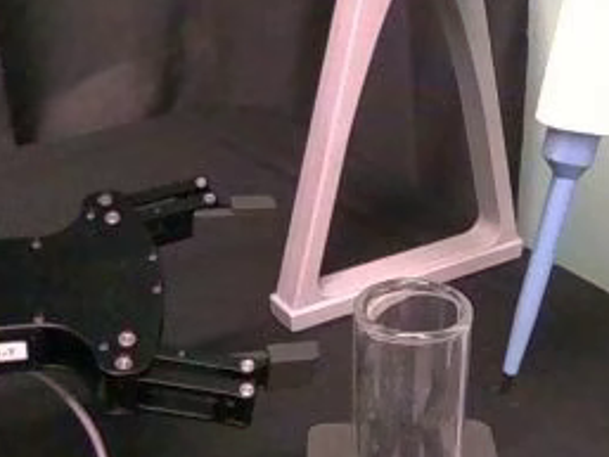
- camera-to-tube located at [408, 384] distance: 14 centimeters
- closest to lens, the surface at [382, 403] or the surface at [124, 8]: The surface at [382, 403]
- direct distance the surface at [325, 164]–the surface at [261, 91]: 37 centimeters
